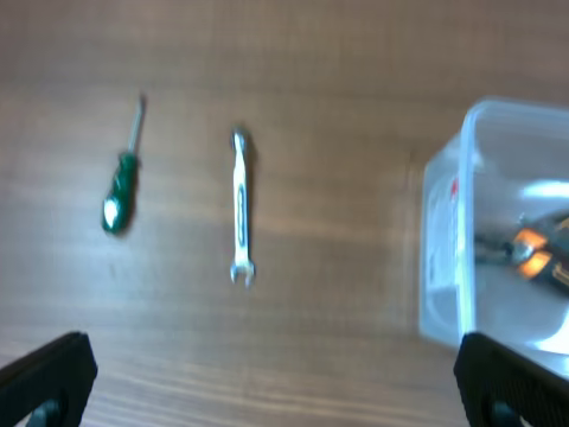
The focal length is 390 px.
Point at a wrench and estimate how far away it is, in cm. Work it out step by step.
Position in the image: (242, 267)
Opposite edges: (242, 129), (242, 273)
Size in the image = 273 − 129 = 144 px
Real size ≈ 13.4 cm
Distance = focal length × real size / size in the image = 390 × 13.4 / 144 = 36.3 cm
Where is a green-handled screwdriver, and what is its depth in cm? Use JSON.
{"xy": [120, 199], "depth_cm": 33.1}
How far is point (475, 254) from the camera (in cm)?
34.2
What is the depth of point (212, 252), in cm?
33.6
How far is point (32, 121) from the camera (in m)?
0.35
